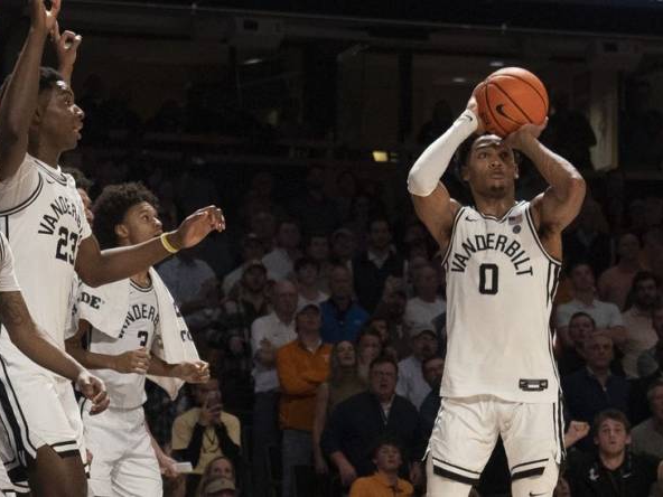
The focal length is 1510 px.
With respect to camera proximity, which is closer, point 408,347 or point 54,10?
point 54,10

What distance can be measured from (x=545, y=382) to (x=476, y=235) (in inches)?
29.5

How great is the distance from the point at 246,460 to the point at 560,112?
6.79m

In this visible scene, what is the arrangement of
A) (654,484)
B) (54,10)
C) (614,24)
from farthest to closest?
(614,24) → (654,484) → (54,10)

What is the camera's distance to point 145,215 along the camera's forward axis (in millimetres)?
7935

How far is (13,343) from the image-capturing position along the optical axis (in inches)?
236

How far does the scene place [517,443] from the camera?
6.89 meters

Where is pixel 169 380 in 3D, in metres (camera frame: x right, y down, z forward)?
(-0.84, 0.69, 7.87)

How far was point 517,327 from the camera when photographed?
6.96m

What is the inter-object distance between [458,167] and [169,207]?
5.80m

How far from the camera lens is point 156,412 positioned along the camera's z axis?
34.5ft

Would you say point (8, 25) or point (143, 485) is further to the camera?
point (8, 25)

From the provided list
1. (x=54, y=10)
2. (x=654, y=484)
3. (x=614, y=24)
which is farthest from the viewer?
(x=614, y=24)

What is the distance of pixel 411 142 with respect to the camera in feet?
53.9

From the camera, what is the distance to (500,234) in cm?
706

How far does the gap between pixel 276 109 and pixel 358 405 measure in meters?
6.01

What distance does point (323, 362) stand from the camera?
451 inches

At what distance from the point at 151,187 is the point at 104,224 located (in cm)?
555

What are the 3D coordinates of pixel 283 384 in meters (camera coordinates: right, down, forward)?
(-0.35, 1.01, 11.25)

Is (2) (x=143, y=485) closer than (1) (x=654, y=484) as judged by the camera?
Yes

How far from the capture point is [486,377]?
6.92 m

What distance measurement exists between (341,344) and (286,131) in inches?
195

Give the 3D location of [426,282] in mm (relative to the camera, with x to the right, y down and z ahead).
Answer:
(780, 282, 12495)
